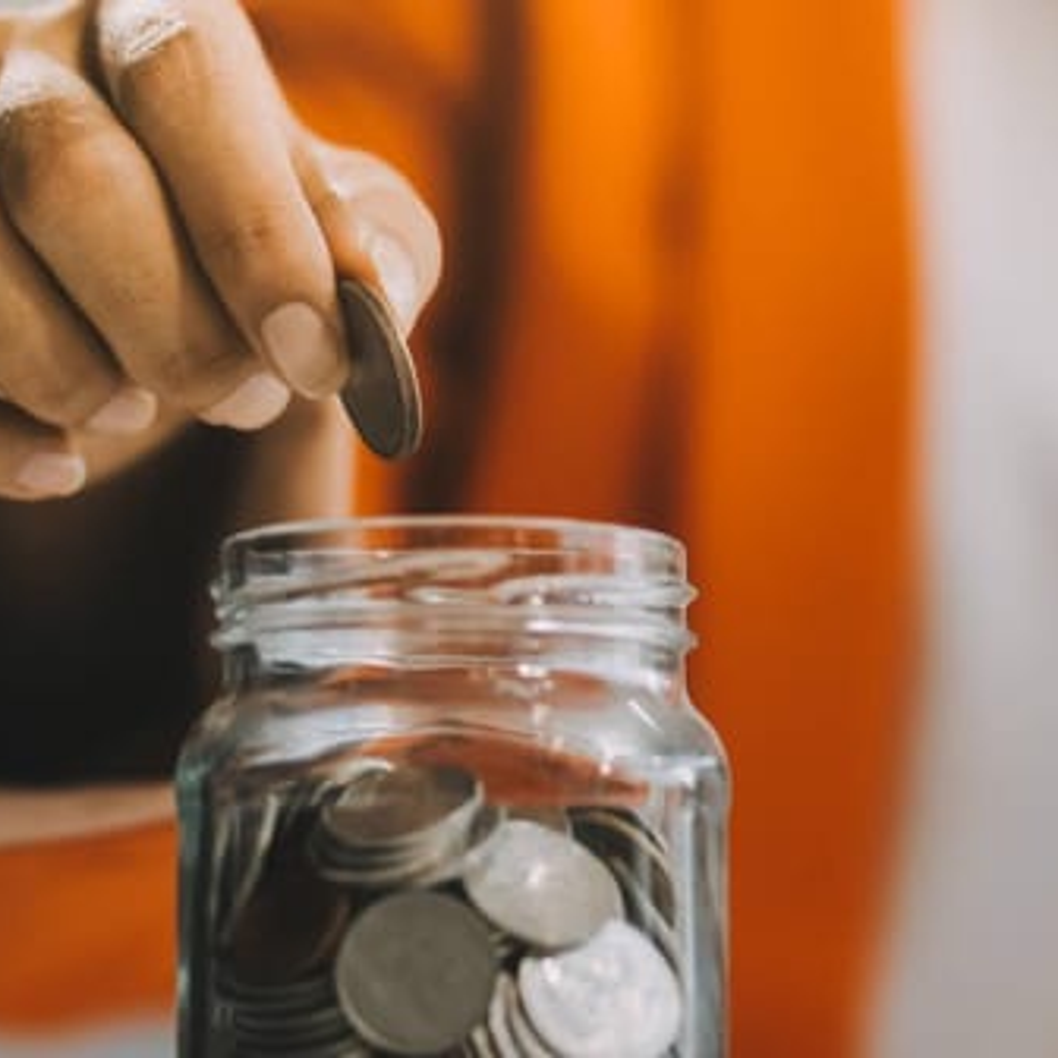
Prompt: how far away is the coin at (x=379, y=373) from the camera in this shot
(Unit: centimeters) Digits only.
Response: 42

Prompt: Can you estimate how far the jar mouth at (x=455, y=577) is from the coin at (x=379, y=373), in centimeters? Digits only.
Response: 3

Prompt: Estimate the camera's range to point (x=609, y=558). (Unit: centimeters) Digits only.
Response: 44

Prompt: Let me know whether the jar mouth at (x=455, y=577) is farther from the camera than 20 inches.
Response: nope

